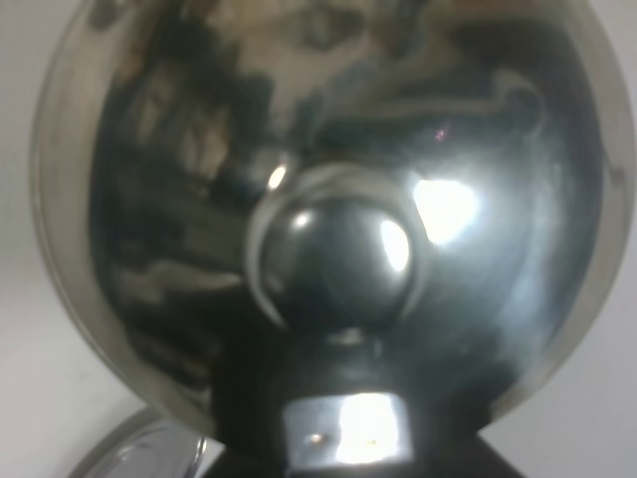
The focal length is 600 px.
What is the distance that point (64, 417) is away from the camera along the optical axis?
0.242 meters

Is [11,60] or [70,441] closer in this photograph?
[11,60]

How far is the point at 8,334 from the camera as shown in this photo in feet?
0.656

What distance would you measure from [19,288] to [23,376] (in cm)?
3.9

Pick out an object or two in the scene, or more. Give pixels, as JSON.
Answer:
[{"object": "stainless steel teapot", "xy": [328, 199]}]

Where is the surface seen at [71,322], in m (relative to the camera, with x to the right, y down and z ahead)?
(-0.090, 0.030, 0.221)

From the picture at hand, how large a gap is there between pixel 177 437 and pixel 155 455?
0.46 inches

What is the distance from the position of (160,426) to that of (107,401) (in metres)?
0.025

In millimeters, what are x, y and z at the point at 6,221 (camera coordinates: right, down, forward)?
(-92, -5, 179)

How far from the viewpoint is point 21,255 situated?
0.621 feet

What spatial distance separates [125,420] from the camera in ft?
0.890

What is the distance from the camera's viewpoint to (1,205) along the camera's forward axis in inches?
6.92

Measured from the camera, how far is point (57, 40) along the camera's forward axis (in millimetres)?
171

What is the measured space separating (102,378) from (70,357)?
25 mm

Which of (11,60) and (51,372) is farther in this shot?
(51,372)

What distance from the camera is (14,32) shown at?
164 millimetres

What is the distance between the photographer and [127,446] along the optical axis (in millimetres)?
257
